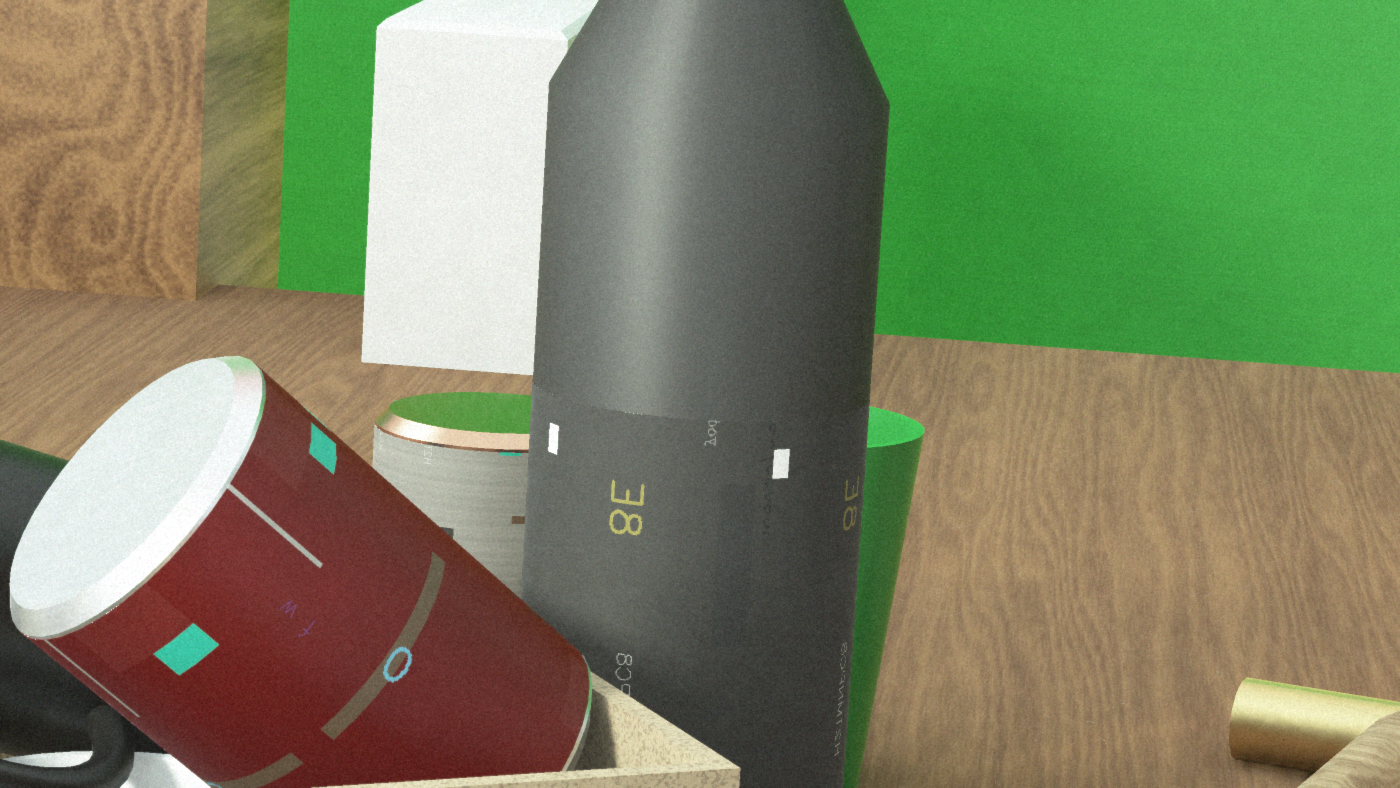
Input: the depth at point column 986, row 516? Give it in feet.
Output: about 5 ft
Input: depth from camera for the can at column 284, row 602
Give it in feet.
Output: about 3 ft
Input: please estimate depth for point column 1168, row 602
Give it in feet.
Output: about 5 ft
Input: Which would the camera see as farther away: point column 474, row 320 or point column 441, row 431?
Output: point column 474, row 320
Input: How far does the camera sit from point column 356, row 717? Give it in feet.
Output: about 3 ft
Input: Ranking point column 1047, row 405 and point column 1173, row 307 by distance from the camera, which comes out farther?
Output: point column 1173, row 307
